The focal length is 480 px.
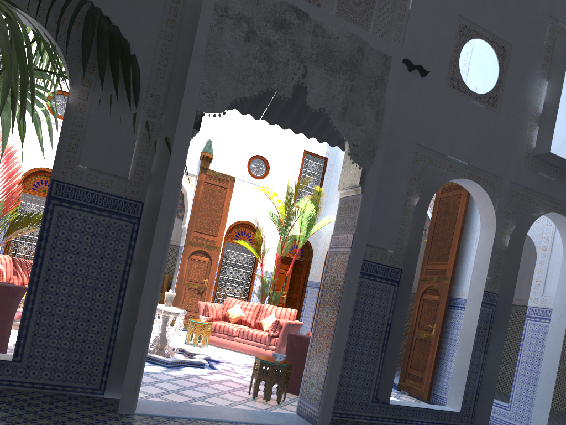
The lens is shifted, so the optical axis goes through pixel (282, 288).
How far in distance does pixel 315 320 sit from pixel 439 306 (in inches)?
101

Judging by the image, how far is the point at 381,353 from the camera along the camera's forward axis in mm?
3427

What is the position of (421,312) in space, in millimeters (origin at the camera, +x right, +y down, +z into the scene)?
(1594, 268, 5575)

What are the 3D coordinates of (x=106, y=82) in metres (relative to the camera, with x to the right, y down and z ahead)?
(-0.94, -1.10, 2.58)

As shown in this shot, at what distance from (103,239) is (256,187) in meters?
4.73

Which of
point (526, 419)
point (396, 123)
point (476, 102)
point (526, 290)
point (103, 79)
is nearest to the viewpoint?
point (103, 79)

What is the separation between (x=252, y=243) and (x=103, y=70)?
5.45 metres

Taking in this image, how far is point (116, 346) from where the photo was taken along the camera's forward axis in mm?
2715

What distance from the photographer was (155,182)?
274cm

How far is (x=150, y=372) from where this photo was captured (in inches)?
158

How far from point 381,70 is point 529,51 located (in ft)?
5.45

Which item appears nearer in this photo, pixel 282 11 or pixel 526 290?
pixel 282 11

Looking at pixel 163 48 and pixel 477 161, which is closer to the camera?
pixel 163 48

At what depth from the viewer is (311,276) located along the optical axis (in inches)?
328

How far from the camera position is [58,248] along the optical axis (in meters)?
2.55

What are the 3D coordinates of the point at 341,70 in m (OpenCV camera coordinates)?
(0.34, -1.27, 2.82)

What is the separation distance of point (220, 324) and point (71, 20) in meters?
4.48

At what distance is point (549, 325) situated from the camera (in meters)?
4.10

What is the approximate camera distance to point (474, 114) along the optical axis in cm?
361

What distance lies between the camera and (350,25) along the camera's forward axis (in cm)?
283

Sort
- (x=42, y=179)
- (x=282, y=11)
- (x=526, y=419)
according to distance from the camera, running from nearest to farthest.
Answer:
(x=282, y=11), (x=526, y=419), (x=42, y=179)

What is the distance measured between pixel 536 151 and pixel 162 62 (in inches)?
116

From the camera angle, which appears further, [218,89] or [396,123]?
[396,123]
